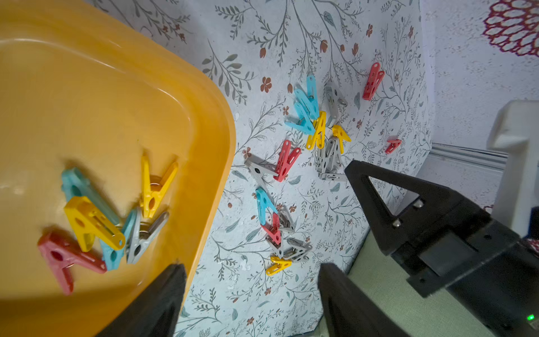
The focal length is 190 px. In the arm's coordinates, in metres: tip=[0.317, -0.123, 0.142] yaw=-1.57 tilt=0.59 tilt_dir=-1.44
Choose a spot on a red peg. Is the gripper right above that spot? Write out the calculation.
Red peg: pixel (60, 250)
Where the gripper would land: (195, 188)
Offset right in the image ~ -0.104 m
Offset up in the image ~ -0.030 m
Image right, in the arm's axes = (cos(yaw), sin(yaw)) = (cos(-1.57), sin(-1.57)) = (0.001, -1.000)
Image up, in the arm's axes = (-sin(yaw), cos(yaw)) = (1.000, 0.001)
Move = offset right * image right + offset up * image up = -0.104 * (0.001, -1.000) + (-0.030) * (1.000, 0.001) = (-0.030, 0.104) m
Goal = tip + move = (0.317, -0.123) + (-0.030, 0.104) = (0.287, -0.019) m
Length of the move = sqrt((-0.030)**2 + 0.104**2) = 0.108 m
Lined up (within 0.02 m)? 0.108 >= 0.02, so no
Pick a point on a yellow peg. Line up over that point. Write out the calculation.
Yellow peg: pixel (90, 223)
Where the gripper would land: (195, 188)
Offset right in the image ~ -0.078 m
Offset up in the image ~ -0.008 m
Image right, in the arm's axes = (cos(yaw), sin(yaw)) = (cos(-1.57), sin(-1.57)) = (0.001, -1.000)
Image up, in the arm's axes = (-sin(yaw), cos(yaw)) = (1.000, 0.001)
Move = offset right * image right + offset up * image up = -0.078 * (0.001, -1.000) + (-0.008) * (1.000, 0.001) = (-0.008, 0.078) m
Goal = tip + move = (0.317, -0.123) + (-0.008, 0.078) = (0.309, -0.045) m
Length of the move = sqrt((-0.008)**2 + 0.078**2) = 0.078 m
Lined up before moving (within 0.02 m)? 0.078 >= 0.02, so no
